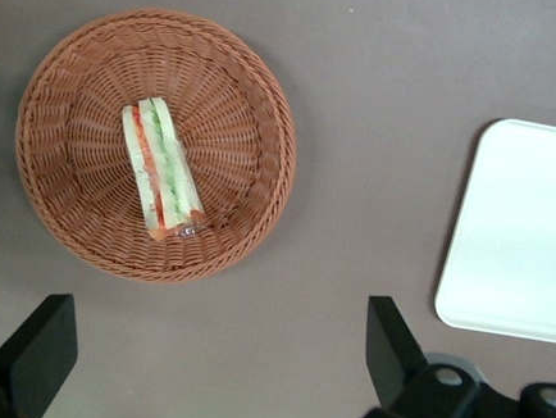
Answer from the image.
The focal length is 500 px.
L/R of the wicker basket at column 65, row 86 w.r.t. gripper	left
L/R of the sandwich at column 160, row 168 w.r.t. gripper	left
Own-frame vertical end effector shift toward the wicker basket at column 65, row 86	up
forward reach from the fingertips to the wicker basket at column 65, row 86 (m)	0.384
TCP to the sandwich at column 160, row 168 along tool axis (m)	0.327
